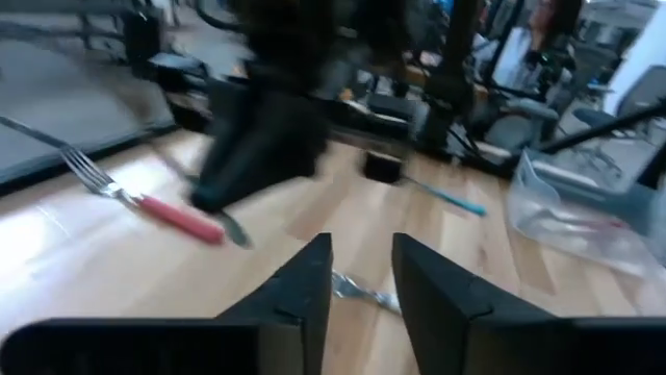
(1) Which one is deeper in the image, the spot at pixel (331, 181) or the spot at pixel (468, 179)? Return JSON.
Solution: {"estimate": "spot at pixel (468, 179)"}
(2) Given the spot at pixel (460, 205) and the spot at pixel (86, 49), return the one farther from the camera. Return JSON.
Solution: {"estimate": "spot at pixel (86, 49)"}
(3) Tell me the distance from the viewpoint to the spot at pixel (452, 194). Report lengths in m. Return JSON.
Solution: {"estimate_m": 0.529}
(4) Which of the spot at pixel (454, 66) and the spot at pixel (414, 222) is the camera farther from? Return JSON.
Solution: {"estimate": "spot at pixel (454, 66)"}
(5) Distance, the spot at pixel (460, 205) to the spot at pixel (452, 194)? Report lengths in m. Return JSON.
Solution: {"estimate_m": 0.031}
